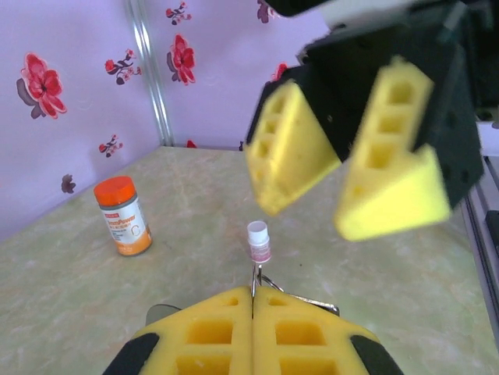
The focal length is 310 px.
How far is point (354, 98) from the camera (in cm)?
16.2
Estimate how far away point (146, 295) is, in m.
0.380
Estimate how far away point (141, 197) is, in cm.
61.0
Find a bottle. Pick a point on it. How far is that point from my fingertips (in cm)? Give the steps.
Where the fingertips would meet: at (253, 283), depth: about 9.5 cm
Bottle: at (122, 216), depth: about 41.4 cm
Ahead = object depth - fingertip depth = 41.4 - 9.5 = 31.9 cm
Right of the fingertips: about -17.4 cm
Down from the fingertips: about 1.0 cm
Total distance = sqrt(ahead^2 + right^2 + down^2) = sqrt(31.9^2 + (-17.4)^2 + 1.0^2) = 36.4 cm
